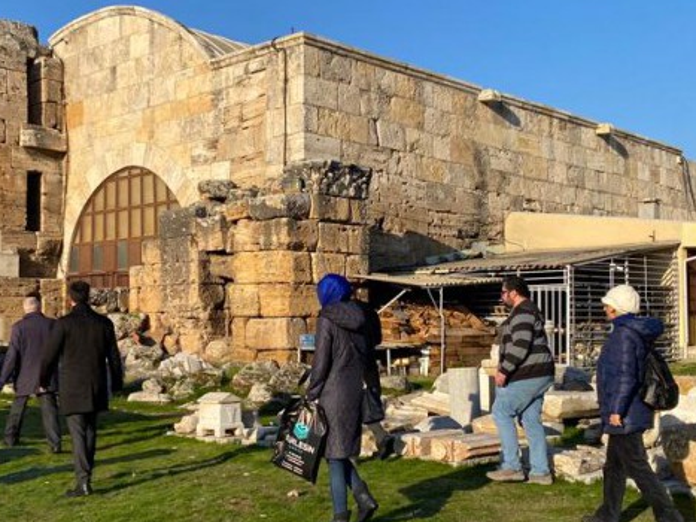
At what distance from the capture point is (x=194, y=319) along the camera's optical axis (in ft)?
50.3

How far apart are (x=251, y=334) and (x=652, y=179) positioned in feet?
48.8

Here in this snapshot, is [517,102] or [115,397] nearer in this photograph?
[115,397]

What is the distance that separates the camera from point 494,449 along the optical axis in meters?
8.14

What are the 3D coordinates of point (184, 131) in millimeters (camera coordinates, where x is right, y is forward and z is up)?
(-3102, 18229, 2438)

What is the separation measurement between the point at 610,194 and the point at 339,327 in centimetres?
1941

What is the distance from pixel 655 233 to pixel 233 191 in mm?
8141

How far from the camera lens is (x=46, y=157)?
20.4 meters

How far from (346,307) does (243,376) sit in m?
7.37

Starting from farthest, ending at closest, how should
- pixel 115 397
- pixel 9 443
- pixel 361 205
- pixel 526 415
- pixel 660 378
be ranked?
pixel 361 205 → pixel 115 397 → pixel 9 443 → pixel 526 415 → pixel 660 378

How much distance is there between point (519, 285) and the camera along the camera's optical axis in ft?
23.9

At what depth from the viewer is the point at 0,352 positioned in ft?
49.1

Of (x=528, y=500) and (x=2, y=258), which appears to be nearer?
(x=528, y=500)

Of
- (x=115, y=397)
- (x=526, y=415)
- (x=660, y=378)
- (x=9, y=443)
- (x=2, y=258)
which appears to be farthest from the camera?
(x=2, y=258)

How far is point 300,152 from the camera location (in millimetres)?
16264

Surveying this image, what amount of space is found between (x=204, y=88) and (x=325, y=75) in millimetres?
2526

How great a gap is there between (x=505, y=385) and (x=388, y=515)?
143cm

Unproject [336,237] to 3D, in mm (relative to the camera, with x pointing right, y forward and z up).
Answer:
(-190, 15268, 365)

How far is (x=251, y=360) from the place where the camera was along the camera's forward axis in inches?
578

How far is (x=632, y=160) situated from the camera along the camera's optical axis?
82.4ft

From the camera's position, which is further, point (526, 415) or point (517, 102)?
point (517, 102)

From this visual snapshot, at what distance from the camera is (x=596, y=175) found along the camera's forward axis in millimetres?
23604

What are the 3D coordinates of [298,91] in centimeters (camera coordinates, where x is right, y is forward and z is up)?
(-83, 1633, 286)
